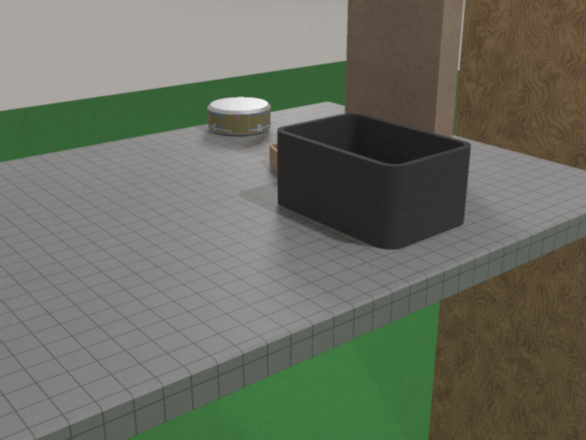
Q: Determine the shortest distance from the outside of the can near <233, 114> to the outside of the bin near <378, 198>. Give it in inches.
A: 8.3
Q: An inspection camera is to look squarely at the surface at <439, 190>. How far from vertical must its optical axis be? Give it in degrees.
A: 90
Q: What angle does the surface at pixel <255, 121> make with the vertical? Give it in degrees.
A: 0
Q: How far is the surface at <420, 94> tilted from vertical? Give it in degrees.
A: 0
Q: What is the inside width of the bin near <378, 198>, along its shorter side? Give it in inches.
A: 3.9
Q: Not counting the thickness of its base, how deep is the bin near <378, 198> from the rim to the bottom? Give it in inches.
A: 2.7
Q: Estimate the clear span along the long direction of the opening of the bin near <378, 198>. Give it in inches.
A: 6.0
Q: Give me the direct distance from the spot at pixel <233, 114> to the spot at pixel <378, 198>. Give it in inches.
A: 15.2
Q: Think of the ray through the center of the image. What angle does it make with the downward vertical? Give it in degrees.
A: 68
